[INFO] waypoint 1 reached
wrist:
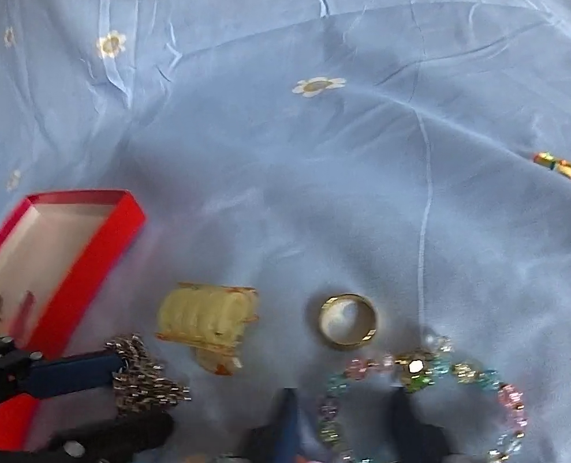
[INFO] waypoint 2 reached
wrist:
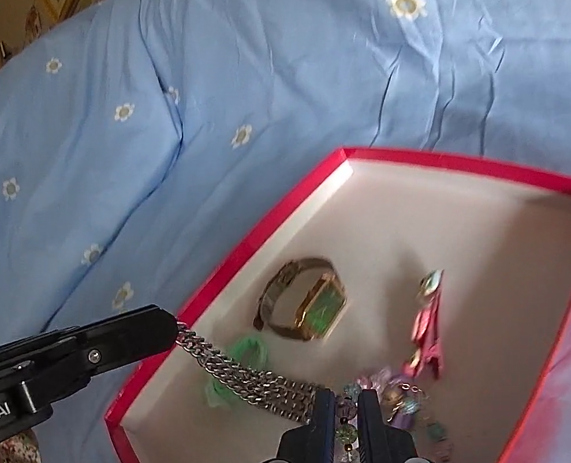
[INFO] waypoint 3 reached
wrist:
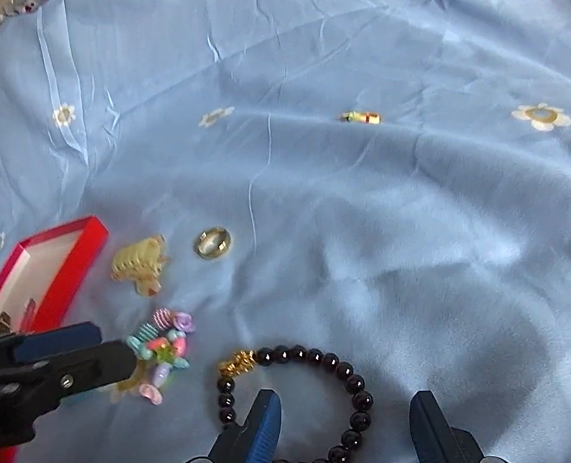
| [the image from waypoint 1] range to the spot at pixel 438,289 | 12.5 cm. |
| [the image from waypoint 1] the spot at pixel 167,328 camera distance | 13.4 cm. |
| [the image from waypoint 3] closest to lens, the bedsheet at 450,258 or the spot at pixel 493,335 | The spot at pixel 493,335. |
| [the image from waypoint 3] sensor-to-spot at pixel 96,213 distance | 38.4 cm. |
